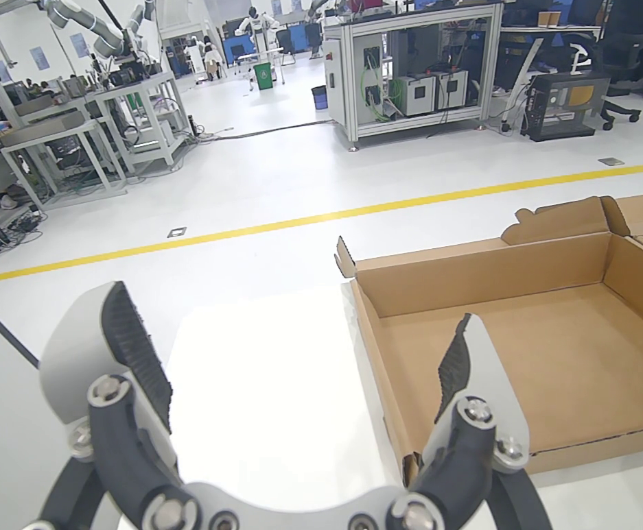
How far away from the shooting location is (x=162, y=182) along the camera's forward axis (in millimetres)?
3103

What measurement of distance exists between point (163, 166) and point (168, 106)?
72.5 cm

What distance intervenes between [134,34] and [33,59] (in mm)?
1833

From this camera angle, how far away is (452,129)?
314.5 cm

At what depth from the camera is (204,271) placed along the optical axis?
182.6 centimetres

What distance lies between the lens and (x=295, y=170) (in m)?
2.858

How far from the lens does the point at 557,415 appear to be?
0.288m

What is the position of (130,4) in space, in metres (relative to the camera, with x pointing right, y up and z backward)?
(-2.299, 3.165, -3.879)

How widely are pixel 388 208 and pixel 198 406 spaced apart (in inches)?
76.83

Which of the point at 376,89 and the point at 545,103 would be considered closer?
the point at 545,103

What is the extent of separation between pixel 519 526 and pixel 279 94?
5.784 metres

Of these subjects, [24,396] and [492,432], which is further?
[24,396]

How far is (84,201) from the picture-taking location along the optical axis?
301.9 cm

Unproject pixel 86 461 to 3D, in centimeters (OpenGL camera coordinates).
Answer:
(-5.8, -4.8, -7.0)

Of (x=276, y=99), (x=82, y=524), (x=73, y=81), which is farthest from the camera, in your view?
(x=276, y=99)

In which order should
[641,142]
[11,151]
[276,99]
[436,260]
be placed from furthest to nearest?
[276,99] > [11,151] > [641,142] > [436,260]

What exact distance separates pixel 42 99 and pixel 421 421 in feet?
14.743

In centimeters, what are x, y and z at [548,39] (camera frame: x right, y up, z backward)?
(179.3, 178.4, -275.1)

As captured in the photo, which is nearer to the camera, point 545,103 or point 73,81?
point 545,103

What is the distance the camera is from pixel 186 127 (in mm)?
4005

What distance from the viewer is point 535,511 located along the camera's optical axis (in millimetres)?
69

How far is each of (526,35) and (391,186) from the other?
1.700 metres

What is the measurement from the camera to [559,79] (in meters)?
2.603
